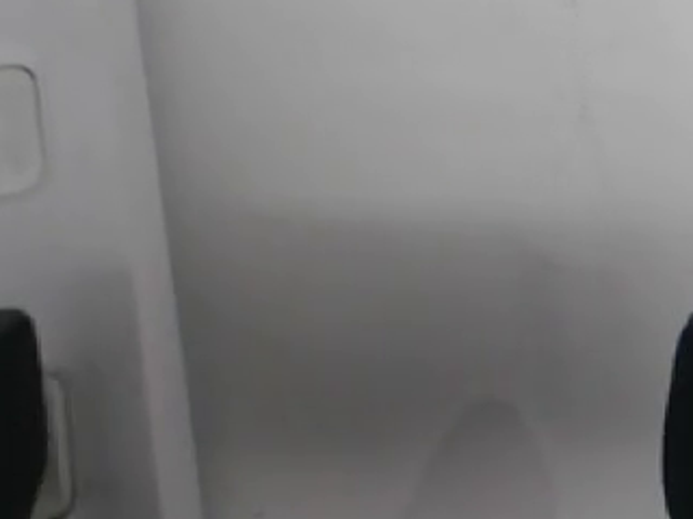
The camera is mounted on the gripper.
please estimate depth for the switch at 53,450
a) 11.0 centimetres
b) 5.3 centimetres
a
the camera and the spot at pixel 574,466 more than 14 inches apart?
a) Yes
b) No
b
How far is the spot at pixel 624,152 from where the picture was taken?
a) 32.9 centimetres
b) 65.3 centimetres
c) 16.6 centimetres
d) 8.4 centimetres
c
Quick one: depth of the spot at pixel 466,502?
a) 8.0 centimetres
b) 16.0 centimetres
b
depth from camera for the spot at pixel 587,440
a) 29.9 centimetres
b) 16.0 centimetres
b
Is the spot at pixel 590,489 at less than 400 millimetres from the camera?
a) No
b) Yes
b
